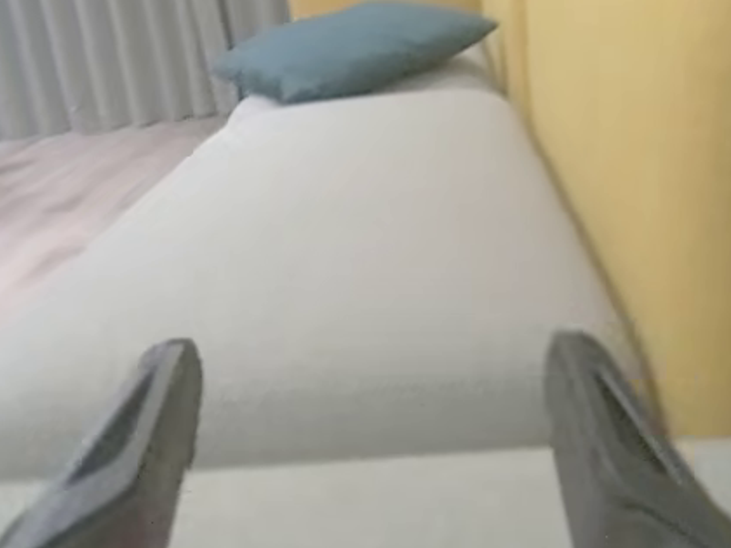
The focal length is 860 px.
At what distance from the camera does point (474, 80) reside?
174.9 centimetres

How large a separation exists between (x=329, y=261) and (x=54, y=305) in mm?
249

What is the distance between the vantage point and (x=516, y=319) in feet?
2.092

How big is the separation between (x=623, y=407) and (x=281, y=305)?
594 mm

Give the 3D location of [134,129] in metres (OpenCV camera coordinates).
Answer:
(-1.000, -0.625, 3.733)

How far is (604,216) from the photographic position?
818 millimetres

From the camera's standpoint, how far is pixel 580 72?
3.134 ft

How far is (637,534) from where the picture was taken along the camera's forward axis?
8.1 cm

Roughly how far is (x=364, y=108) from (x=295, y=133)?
0.182 meters

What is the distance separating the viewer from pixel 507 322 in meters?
0.633

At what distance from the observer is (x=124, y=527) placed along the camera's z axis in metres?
0.081

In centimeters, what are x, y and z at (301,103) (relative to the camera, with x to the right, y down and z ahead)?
(-12.2, -32.6, 165.1)

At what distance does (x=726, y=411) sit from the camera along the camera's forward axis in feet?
1.830

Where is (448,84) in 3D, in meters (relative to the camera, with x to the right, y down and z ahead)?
(0.163, -0.373, 1.702)

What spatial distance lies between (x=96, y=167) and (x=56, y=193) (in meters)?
0.331

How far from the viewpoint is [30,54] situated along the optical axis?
3773mm
